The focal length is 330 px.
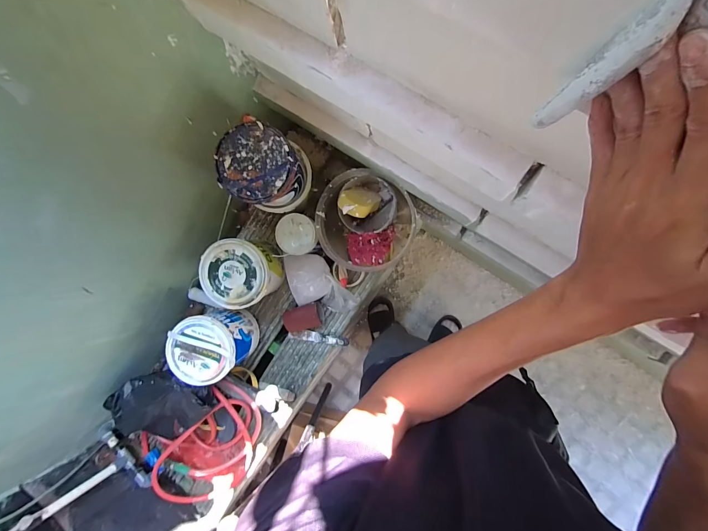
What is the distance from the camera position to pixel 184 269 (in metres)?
0.93

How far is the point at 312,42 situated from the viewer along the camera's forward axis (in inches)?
17.35

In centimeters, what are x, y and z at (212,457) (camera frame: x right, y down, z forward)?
(-44.5, 60.6, 103.0)

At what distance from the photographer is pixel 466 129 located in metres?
0.41

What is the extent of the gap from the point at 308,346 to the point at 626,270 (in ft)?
2.94

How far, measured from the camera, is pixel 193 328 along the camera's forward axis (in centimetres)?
84.6

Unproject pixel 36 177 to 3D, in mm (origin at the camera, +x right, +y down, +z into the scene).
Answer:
(-455, -127, 468)

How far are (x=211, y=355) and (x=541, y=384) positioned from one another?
4.436 ft

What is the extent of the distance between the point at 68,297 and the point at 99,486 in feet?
1.98

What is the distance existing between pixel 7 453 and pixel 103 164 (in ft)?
2.40

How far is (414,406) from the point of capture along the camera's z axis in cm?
34.6

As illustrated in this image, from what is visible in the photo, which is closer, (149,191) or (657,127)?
(657,127)

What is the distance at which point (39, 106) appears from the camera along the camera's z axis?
43.5cm

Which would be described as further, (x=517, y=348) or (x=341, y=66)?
(x=341, y=66)

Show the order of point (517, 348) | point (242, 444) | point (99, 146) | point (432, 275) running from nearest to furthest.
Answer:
point (517, 348) → point (99, 146) → point (242, 444) → point (432, 275)

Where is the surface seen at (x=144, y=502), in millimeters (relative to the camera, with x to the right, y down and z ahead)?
(-622, 703, 968)

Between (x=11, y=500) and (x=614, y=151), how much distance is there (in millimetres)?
1296

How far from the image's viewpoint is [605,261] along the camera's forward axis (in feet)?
0.71

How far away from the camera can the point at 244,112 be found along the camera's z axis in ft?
2.56

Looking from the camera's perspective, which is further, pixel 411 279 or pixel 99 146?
pixel 411 279

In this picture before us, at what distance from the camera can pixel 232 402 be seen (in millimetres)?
966

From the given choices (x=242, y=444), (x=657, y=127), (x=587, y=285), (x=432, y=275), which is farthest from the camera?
(x=432, y=275)

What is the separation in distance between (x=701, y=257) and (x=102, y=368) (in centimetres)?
112.9
